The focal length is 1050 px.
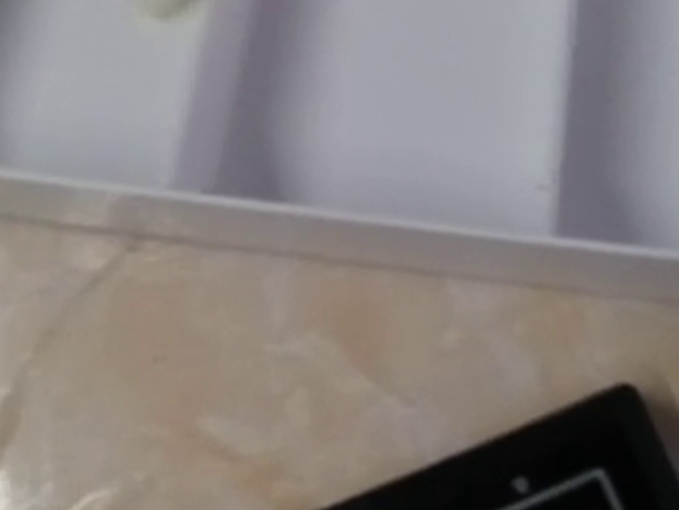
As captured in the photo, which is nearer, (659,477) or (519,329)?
(659,477)

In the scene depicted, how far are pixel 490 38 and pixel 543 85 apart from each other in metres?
0.018

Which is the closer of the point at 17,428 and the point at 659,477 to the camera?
the point at 659,477

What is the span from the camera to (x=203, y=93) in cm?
25.7

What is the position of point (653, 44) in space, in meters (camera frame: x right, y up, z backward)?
(0.077, 0.051, -0.247)

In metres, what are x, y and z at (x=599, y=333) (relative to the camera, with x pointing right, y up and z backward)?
(0.058, -0.018, -0.233)

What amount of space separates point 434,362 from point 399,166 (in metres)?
0.047

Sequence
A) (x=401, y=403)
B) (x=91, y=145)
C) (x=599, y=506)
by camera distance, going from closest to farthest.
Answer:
(x=599, y=506), (x=401, y=403), (x=91, y=145)

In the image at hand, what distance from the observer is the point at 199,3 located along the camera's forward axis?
0.874 ft

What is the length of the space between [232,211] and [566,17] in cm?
9.7

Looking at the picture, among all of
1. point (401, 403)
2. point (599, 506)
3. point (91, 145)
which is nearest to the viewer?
point (599, 506)

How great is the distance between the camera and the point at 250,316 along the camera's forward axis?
246mm

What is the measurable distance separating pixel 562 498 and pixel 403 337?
0.053m

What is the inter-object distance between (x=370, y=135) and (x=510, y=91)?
35 mm

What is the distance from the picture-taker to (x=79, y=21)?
0.887 ft

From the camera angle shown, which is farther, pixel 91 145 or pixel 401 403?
pixel 91 145

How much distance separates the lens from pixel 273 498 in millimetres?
233

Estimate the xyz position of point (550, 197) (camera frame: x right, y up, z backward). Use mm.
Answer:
(48, 13, -238)

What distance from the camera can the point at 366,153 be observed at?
0.250m

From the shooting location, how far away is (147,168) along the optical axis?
25.6 centimetres

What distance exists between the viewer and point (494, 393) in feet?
0.764

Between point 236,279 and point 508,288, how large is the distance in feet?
0.209

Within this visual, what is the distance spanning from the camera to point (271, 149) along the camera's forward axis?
0.253 meters
